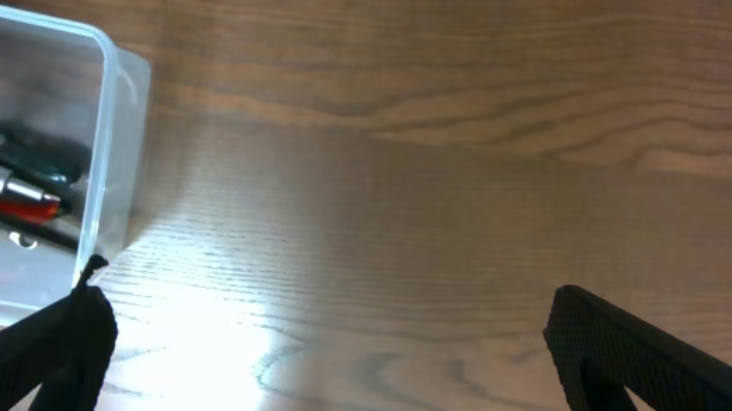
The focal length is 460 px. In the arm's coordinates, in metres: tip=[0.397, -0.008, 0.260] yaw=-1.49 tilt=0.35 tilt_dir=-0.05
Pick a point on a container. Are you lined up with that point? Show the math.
Container: pixel (112, 89)
Where the gripper would land: (311, 173)
Offset right in the image ≈ -0.115 m
Offset up in the image ≈ 0.059 m
Image right, in the arm's axes = (cos(yaw), sin(yaw)) = (cos(-1.49), sin(-1.49)) = (0.081, -0.997)
Image up, in the arm's axes = (-sin(yaw), cos(yaw)) = (0.997, 0.081)
Move = offset right * image right + offset up * image up = -0.115 * (0.081, -0.997) + 0.059 * (0.997, 0.081) = (0.050, 0.119) m
Target = tip + move = (0.397, -0.008) + (0.050, 0.119) = (0.447, 0.111) m
Distance to move = sqrt(0.050^2 + 0.119^2) = 0.129 m
Lined up (within 0.02 m)? 0.129 >= 0.02, so no
